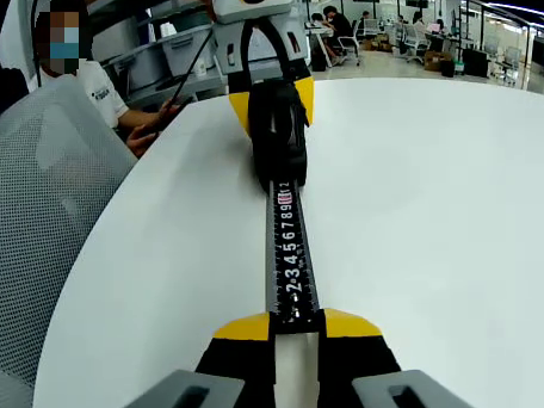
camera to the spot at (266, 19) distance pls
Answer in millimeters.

206 mm or so.

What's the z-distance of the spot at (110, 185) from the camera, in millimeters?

About 309 mm from the camera.

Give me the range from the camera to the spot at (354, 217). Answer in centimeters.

That's 18.6 cm.

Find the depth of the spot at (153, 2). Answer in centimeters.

It's roughly 100.3 cm from the lens.

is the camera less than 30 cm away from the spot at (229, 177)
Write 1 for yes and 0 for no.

1

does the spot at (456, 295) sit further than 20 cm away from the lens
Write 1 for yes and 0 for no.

0

